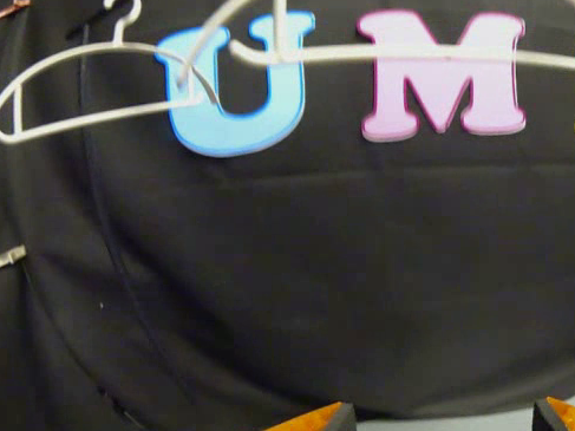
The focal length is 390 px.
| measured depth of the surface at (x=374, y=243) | 77.8 centimetres |
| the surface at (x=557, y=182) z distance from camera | 68.2 centimetres |
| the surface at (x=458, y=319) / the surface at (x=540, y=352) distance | 31.3 centimetres |
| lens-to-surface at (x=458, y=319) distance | 80.3 centimetres |
